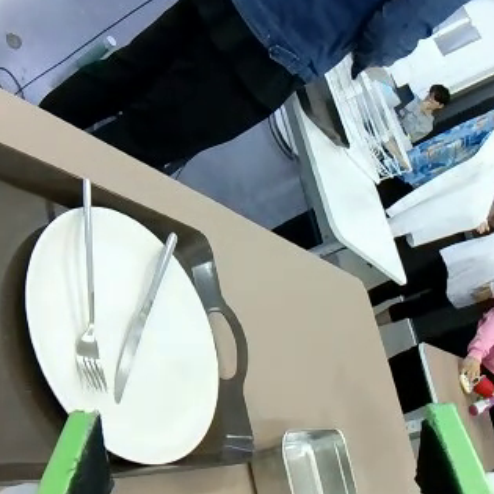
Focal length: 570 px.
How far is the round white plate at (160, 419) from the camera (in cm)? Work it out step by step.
Actual size: about 24.9 cm
Edge pixels: (64, 215), (178, 457)
Apparent size = sqrt((178 - 64)^2 + (457 - 215)^2) = 268 px
Distance from the camera = focal length * actual size / apparent size = 570 * 24.9 / 268 = 53.0 cm
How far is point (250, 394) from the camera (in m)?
0.707
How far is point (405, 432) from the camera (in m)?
1.180
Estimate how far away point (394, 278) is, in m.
1.715
